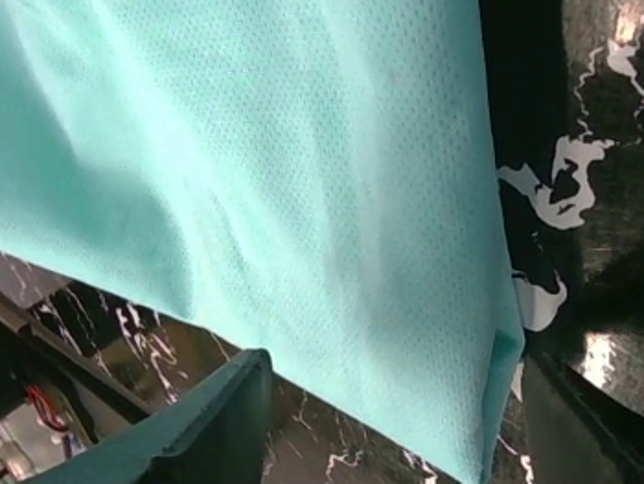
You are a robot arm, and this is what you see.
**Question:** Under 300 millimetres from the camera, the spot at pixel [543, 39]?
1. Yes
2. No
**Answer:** 1. Yes

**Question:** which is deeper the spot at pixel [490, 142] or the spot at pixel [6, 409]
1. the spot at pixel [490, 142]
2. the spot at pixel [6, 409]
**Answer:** 2. the spot at pixel [6, 409]

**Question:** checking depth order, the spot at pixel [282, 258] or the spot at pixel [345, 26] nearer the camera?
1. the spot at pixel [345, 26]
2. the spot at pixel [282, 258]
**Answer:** 1. the spot at pixel [345, 26]

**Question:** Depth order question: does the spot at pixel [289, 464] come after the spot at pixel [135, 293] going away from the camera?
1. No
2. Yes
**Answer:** 2. Yes

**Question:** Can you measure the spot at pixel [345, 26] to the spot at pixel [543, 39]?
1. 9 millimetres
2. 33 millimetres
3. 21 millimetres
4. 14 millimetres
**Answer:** 2. 33 millimetres

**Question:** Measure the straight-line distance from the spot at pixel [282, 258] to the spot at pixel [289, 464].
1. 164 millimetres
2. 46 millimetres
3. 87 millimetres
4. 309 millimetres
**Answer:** 1. 164 millimetres

